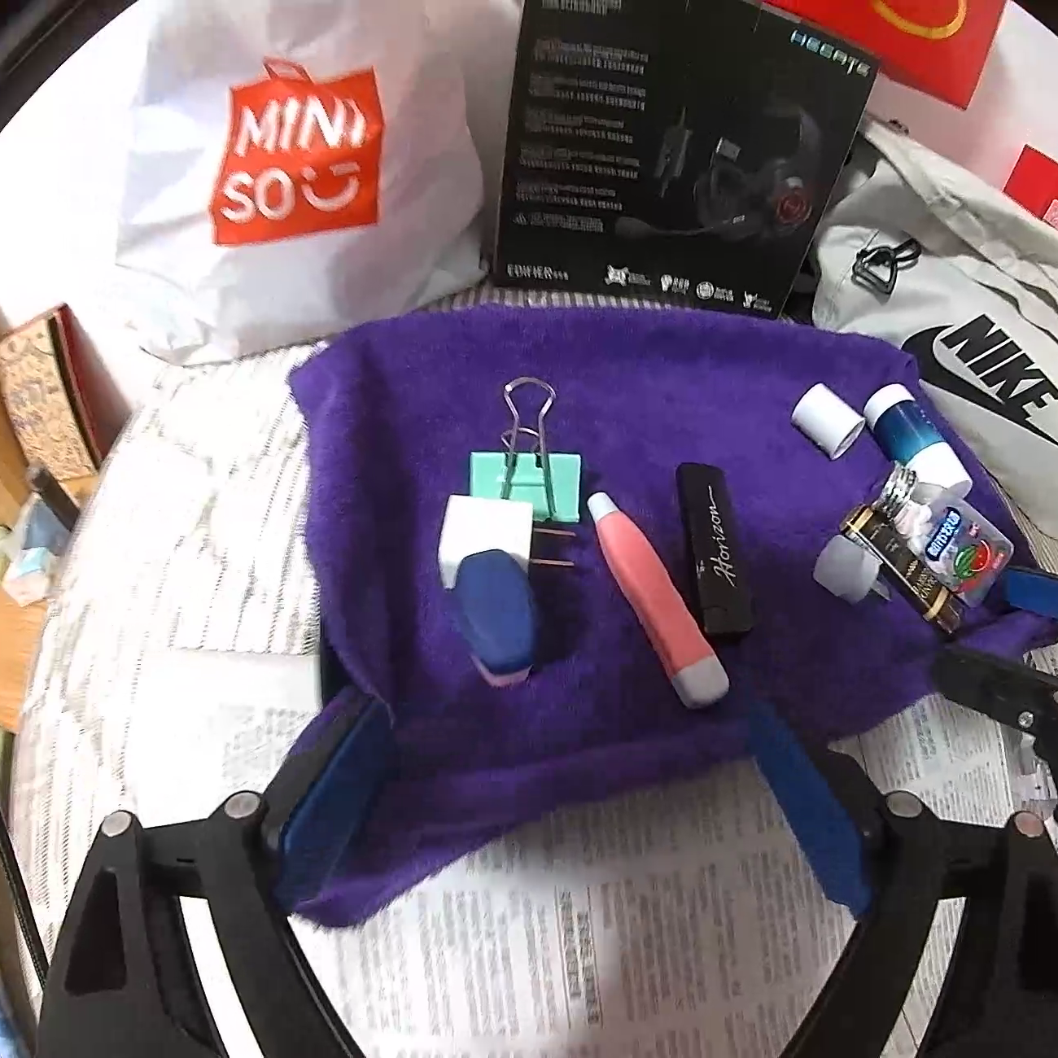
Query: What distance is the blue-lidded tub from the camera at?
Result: Around 0.133 m
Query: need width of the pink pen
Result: Around 0.017 m
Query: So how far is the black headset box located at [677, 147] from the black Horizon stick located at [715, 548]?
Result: Around 0.235 m
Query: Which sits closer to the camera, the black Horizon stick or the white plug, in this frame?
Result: The white plug
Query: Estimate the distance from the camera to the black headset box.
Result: Around 0.207 m
